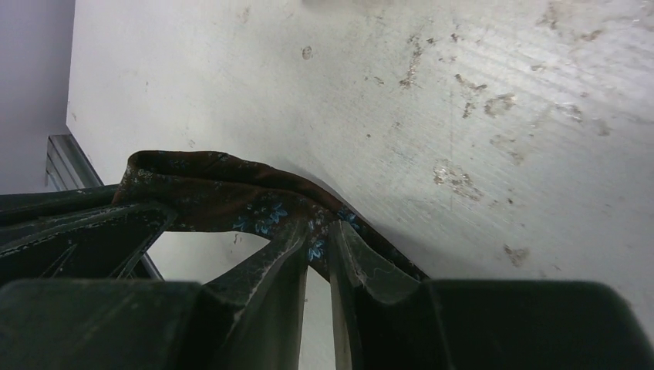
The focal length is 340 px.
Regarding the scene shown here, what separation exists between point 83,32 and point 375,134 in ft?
1.313

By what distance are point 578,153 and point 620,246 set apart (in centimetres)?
3.2

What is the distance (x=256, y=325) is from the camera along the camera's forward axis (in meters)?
0.055

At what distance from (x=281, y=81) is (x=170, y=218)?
96mm

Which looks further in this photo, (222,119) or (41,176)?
(41,176)

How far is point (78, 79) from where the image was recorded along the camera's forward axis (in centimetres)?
40.1

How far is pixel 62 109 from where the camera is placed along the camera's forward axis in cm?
46.5

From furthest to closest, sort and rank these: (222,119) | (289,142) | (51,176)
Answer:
(51,176), (222,119), (289,142)

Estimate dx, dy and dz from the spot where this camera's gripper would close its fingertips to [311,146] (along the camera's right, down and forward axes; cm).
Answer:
(-0.4, -3.9, 3.2)

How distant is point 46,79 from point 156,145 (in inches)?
11.00

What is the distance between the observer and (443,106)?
0.135 m

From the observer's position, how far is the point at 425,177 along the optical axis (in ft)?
0.470

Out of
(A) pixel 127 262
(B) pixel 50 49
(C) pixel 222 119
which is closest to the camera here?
(A) pixel 127 262

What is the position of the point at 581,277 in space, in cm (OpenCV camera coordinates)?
(8.7, 3.2, 11.2)

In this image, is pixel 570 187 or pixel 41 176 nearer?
pixel 570 187

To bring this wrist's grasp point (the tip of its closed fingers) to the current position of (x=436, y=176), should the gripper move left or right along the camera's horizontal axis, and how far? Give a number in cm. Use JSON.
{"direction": "right", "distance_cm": 5.0}

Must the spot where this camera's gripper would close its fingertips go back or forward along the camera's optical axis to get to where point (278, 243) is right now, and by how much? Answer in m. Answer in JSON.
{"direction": "back", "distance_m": 0.041}

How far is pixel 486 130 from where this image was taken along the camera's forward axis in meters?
0.126

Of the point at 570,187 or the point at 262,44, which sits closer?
the point at 570,187

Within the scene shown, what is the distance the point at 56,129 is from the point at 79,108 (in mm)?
108

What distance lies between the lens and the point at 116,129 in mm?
343

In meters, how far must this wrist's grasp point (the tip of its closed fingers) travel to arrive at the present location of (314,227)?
0.021

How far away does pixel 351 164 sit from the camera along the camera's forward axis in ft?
0.545

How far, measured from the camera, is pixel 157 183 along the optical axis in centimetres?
13.8

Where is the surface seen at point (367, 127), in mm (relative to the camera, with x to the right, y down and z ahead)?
(20, -27, 159)

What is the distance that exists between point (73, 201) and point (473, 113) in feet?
0.531

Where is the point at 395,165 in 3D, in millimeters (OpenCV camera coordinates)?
(32, -9, 151)
